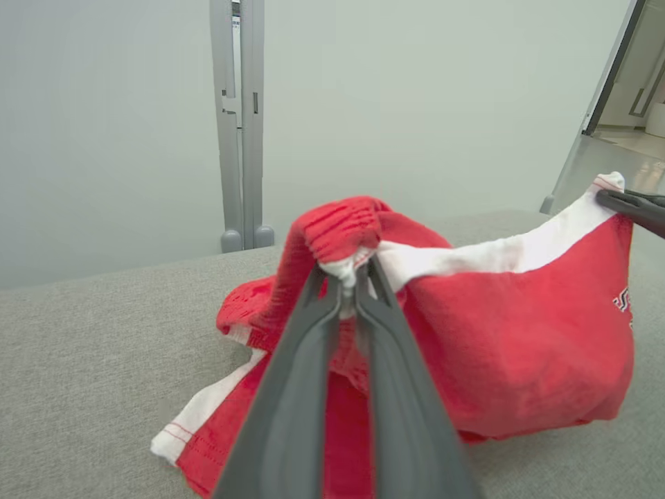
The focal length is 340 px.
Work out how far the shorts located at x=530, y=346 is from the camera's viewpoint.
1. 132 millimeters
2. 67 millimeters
1.
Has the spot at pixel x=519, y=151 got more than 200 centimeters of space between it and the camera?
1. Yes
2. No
2.
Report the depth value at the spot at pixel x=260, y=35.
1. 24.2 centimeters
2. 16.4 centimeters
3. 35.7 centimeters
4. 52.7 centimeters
4.
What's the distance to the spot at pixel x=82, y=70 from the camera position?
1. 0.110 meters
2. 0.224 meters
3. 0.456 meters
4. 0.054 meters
3.
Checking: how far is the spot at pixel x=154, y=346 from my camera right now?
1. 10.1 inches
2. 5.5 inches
1.
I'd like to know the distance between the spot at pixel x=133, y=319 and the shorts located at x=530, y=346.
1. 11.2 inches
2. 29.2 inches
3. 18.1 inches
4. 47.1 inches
1.
